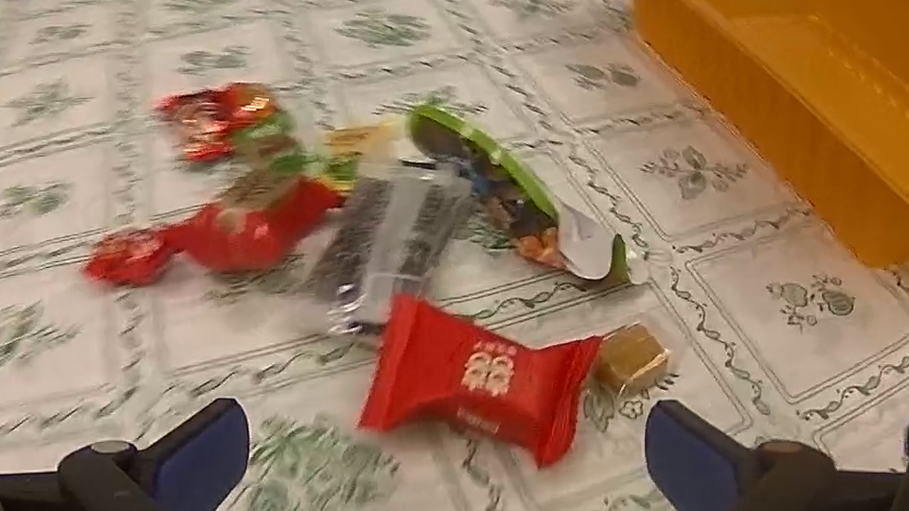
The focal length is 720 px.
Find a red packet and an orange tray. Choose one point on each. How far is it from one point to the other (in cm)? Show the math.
Red packet: at (444, 366), depth ≈ 21.0 cm
Orange tray: at (892, 106), depth ≈ 37.2 cm
Gap across the image ≈ 29.5 cm
Depth gap = 37.2 - 21.0 = 16.2 cm
Distance = sqrt(gap across the image^2 + depth gap^2) = sqrt(29.5^2 + 16.2^2) = 33.7 cm
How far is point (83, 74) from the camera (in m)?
0.374
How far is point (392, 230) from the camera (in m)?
0.258
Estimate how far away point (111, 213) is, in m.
0.294
